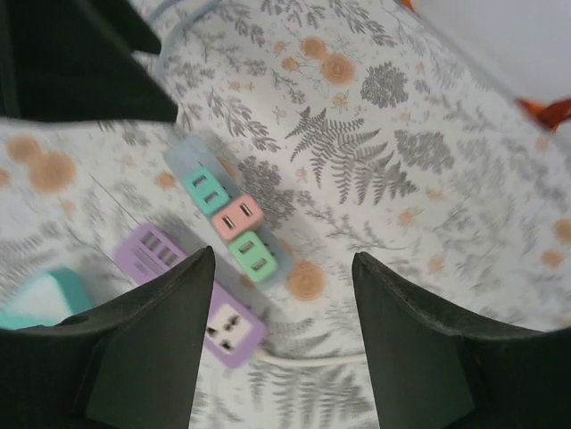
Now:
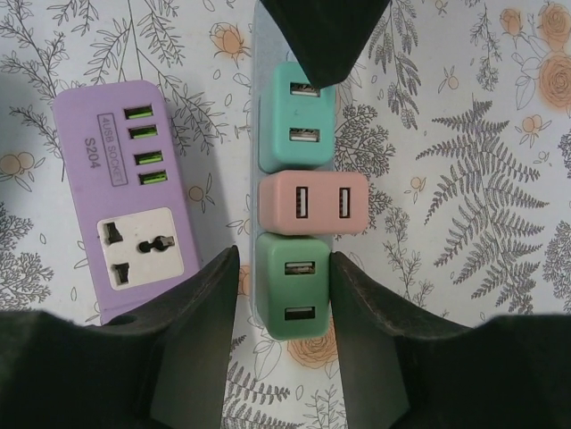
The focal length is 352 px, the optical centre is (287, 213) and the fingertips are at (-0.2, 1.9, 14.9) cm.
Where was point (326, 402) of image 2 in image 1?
[335, 311]
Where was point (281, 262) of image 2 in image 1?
[236, 250]
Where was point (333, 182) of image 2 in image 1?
[235, 205]
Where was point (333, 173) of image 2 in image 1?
[232, 202]
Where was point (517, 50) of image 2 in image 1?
[303, 73]
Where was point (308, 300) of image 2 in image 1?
[258, 256]
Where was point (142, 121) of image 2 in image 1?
[151, 240]
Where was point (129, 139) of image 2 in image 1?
[151, 251]
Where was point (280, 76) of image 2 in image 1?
[186, 181]
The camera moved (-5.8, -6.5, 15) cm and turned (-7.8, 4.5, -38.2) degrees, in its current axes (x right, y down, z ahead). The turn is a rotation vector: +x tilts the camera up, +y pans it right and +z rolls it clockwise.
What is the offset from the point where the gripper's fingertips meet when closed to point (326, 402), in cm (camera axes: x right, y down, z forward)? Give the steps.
Match in image 1: (335, 311)
Lens distortion: small
Without the rotation = (335, 311) rotated by (7.8, -4.5, 38.2) degrees = (255, 264)
Shift in y = 264 - 402 = -138 px
Pixels from centre = 264 - 213 = 51 px
Depth = (focal length * move down - pixels from centre * move ahead) / shift = (352 * (-6.5) - 51 * 15) / (-138) = (-2288 - 765) / (-138) = -3053 / (-138) = 22.1 cm
Right of the camera ≈ 2.5 cm
Down from the camera ≈ 12.0 cm
From the fingertips = (right, down, depth) - fingertips = (2.5, 12.0, 22.1) - (-0.2, 1.9, 14.9) = (2.7, 10.1, 7.2) cm
Would the fingertips close on that exact spot? no
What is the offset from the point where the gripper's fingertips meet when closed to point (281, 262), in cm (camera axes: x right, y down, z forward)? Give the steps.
Match in image 1: (236, 250)
Lens distortion: small
Without the rotation = (236, 250) rotated by (7.8, -4.5, 38.2) degrees = (213, 156)
Shift in y = 156 - 262 = -106 px
Pixels from centre = 156 - 213 = -57 px
Depth = (focal length * move down - pixels from centre * move ahead) / shift = (352 * (-6.5) - (-57) * 15) / (-106) = (-2288 - (-855)) / (-106) = -1433 / (-106) = 13.5 cm
Right of the camera = (x - centre x) * depth / focal length = (281 - 287) * 13.5 / 352 = -0.2 cm
Down from the camera = (y - centre y) * depth / focal length = (262 - 213) * 13.5 / 352 = 1.9 cm
From the fingertips = (right, down, depth) - fingertips = (-0.2, 1.9, 13.5) - (-0.2, 1.9, 14.9) = (0.0, 0.0, -1.4) cm
Would the fingertips close on that exact spot? maybe
